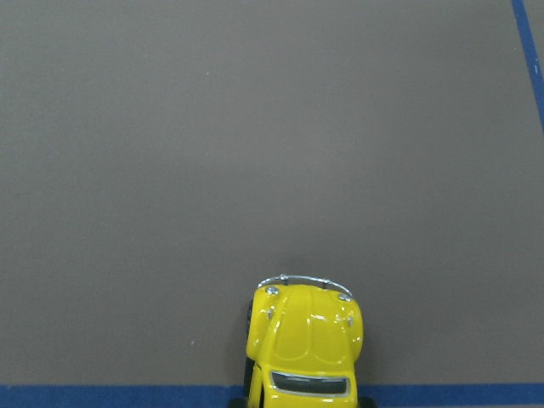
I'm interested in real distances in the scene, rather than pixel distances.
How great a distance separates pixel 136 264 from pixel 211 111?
0.090 metres

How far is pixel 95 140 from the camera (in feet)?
0.654

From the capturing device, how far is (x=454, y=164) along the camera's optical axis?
9.17 inches

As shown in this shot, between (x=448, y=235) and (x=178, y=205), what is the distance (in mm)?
146

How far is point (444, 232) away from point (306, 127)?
3.79 inches

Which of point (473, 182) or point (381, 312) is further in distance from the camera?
point (473, 182)

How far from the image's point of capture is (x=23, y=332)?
0.168m

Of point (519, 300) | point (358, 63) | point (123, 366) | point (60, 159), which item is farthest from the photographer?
point (358, 63)

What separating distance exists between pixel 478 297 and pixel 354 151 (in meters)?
0.102

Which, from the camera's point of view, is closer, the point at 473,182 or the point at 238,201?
the point at 238,201

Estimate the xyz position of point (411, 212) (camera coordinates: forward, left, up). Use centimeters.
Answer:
(21.8, -7.7, -0.4)

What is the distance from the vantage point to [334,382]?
137mm

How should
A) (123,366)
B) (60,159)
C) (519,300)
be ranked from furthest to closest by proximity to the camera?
(519,300)
(60,159)
(123,366)

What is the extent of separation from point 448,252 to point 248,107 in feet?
0.445

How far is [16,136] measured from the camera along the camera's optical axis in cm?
19.3

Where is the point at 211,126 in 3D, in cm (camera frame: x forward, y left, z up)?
(21.3, 3.3, 4.3)

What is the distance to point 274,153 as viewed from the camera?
0.215 m

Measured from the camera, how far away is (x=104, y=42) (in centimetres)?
21.7

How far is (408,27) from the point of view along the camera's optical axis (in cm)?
26.0

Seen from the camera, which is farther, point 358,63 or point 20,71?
point 358,63

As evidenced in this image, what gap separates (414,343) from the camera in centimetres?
19.6

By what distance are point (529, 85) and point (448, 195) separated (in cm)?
11.0

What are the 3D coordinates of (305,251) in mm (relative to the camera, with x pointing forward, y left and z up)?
(201, -17, -23)
